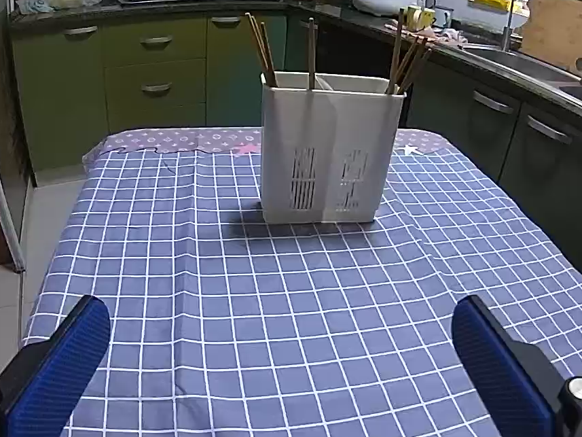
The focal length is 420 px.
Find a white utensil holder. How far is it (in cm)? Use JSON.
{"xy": [326, 143], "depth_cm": 42.2}
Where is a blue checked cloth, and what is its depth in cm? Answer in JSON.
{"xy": [281, 382], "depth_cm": 29.3}
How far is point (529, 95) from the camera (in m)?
0.87
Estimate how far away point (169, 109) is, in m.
1.89
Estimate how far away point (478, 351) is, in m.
0.09
